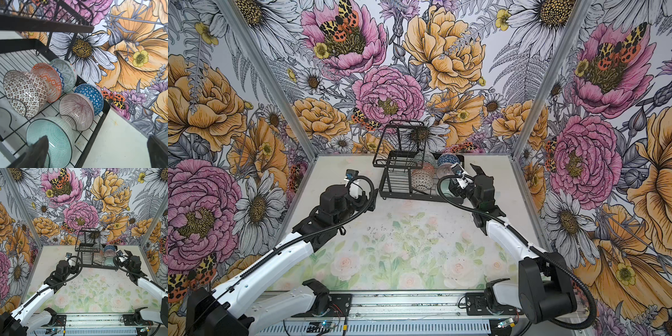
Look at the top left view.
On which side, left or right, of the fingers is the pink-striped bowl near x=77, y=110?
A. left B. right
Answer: A. left
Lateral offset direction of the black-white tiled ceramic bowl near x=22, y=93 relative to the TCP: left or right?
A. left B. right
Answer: A. left
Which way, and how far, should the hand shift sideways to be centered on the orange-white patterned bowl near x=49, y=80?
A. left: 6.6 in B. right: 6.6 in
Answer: A. left: 6.6 in
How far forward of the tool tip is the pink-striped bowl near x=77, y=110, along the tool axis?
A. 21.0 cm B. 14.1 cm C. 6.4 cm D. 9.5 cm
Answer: A. 21.0 cm
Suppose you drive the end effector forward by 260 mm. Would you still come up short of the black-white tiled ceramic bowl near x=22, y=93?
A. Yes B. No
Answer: B. No
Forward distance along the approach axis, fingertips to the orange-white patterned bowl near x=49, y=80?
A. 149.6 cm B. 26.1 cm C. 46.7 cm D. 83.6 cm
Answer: B. 26.1 cm
